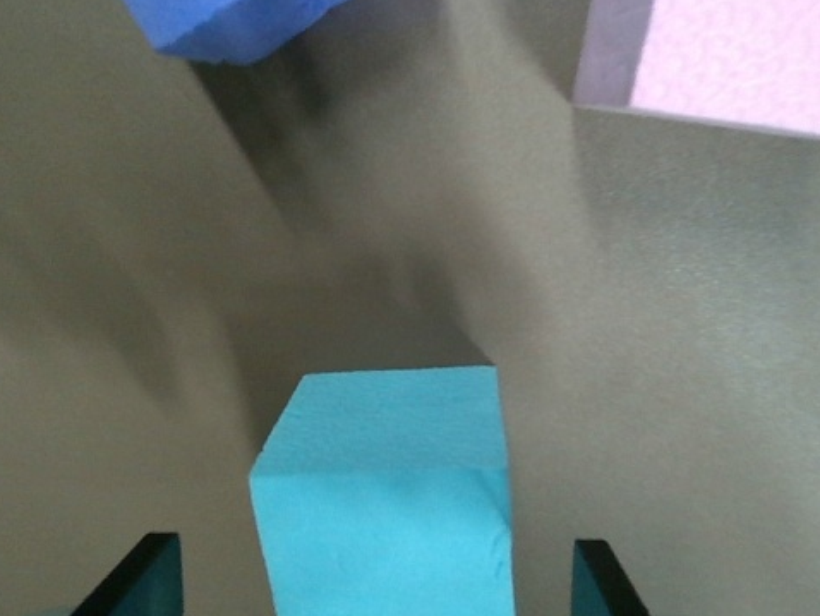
**Setting something down next to the pink block @ 798,18 but not between the pink block @ 798,18 and the blue block @ 378,476, which side of the pink block @ 798,18 should it go, left or right?
A: left
B: right**
B

**If the blue block @ 378,476 rolls and bumps the pink block @ 798,18, does the pink block @ 798,18 get pushed right or left as the camera sees it?
A: right
B: left**
A

